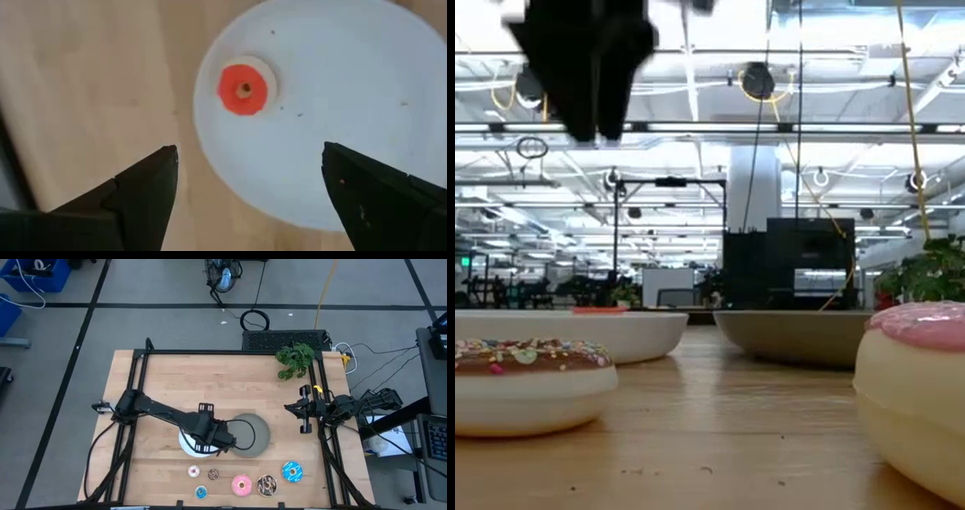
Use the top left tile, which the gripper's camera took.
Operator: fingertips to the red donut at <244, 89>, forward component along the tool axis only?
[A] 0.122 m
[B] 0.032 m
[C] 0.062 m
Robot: A
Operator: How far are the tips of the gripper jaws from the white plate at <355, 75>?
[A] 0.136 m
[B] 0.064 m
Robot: A
